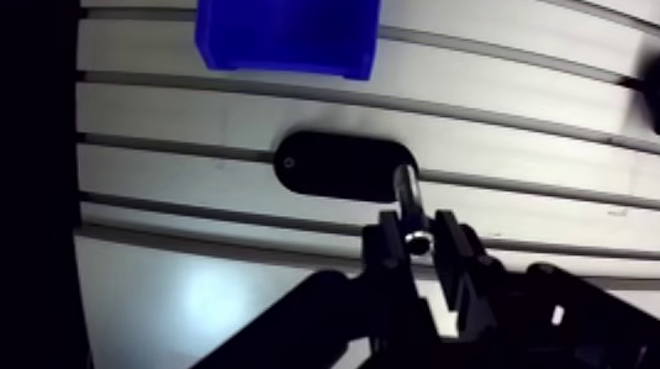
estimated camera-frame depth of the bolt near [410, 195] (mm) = 190
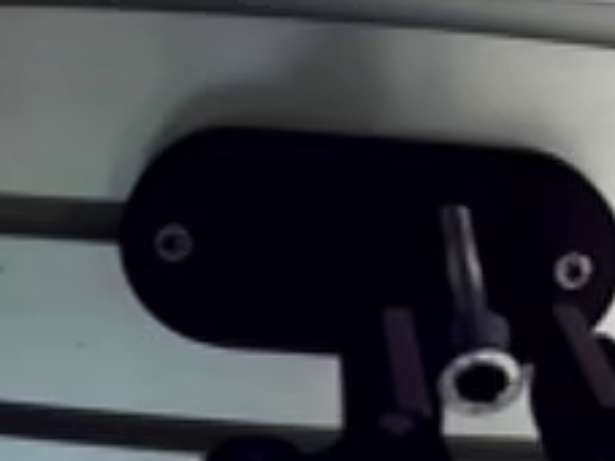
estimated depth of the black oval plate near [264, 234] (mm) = 208
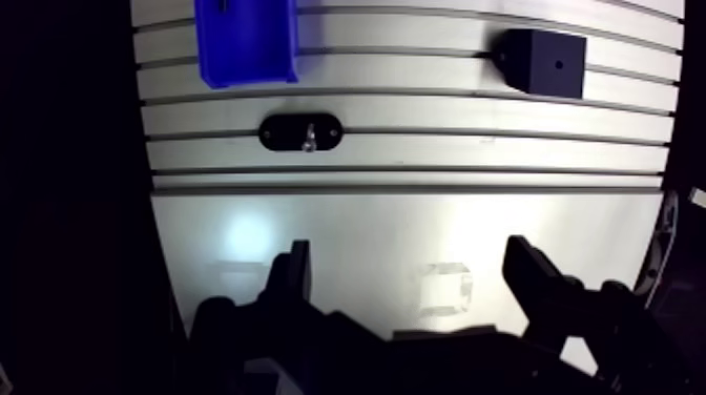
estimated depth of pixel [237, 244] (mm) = 552
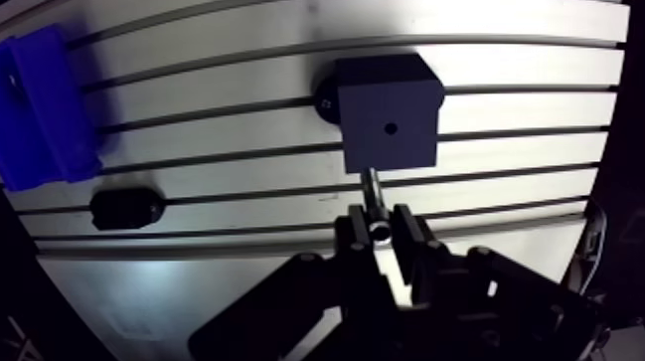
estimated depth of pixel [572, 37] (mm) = 297
